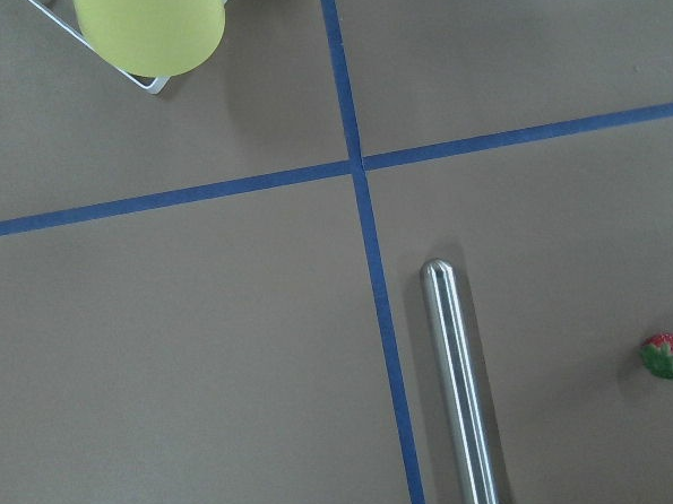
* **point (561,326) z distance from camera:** 0.367 m
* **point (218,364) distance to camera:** 0.365 m
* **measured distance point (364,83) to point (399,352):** 0.188 m
